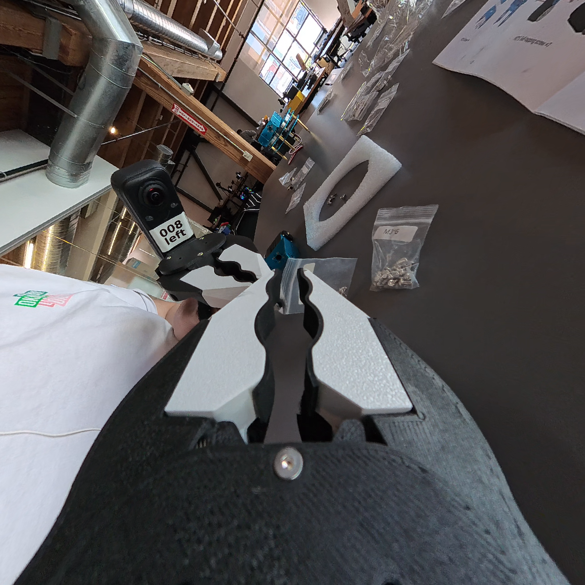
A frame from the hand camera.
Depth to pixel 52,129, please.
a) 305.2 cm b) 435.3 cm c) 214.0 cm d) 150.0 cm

a

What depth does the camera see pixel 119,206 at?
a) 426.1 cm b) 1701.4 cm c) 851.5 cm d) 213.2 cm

a

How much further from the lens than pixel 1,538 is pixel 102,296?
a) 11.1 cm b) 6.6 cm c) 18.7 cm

c

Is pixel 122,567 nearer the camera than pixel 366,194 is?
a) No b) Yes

b

